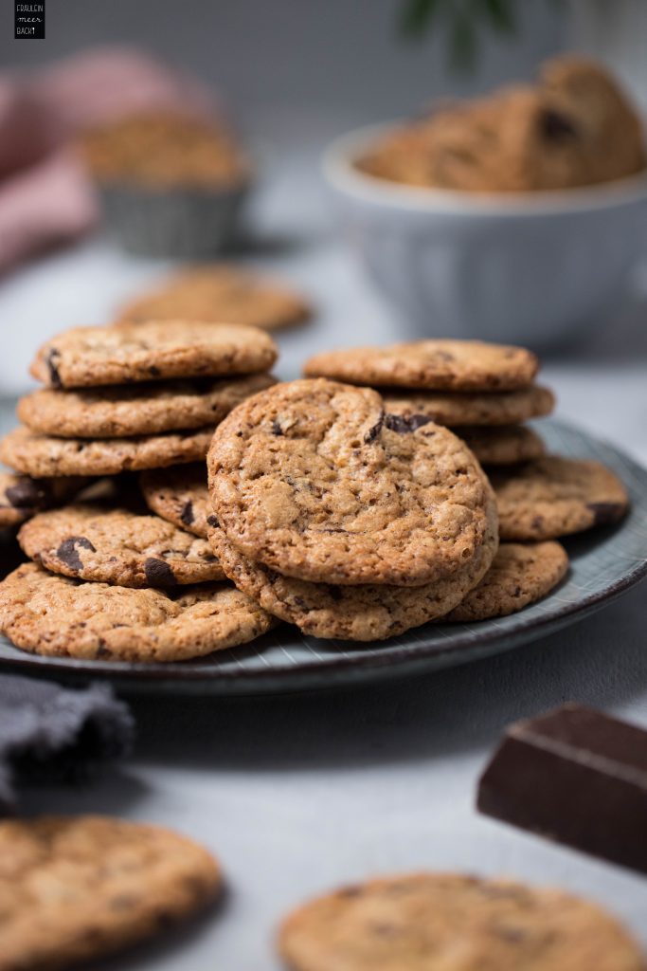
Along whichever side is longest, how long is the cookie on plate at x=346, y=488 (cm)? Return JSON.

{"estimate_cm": 7.3}

